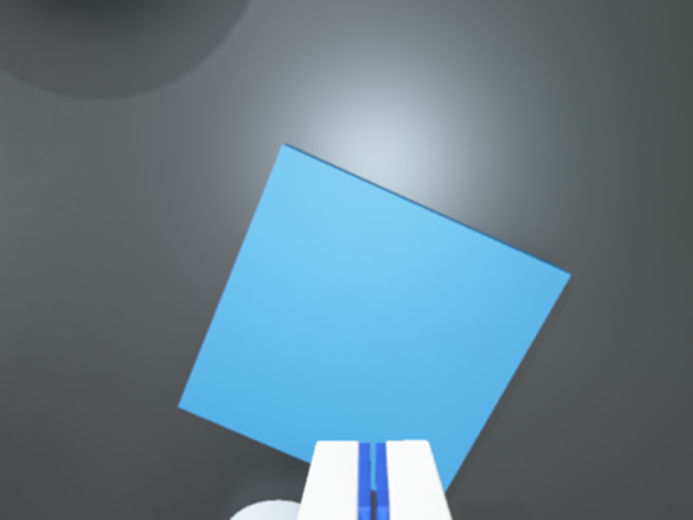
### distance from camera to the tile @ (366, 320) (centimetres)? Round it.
Somewhere near 17 cm.

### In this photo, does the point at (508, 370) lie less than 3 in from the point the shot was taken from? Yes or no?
No.

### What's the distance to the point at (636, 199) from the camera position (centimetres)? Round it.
I'd estimate 16 cm.

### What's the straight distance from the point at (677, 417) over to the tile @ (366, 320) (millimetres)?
Looks like 115 mm.

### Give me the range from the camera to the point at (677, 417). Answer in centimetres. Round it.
18 cm from the camera.

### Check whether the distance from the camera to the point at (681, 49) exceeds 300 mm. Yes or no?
No.

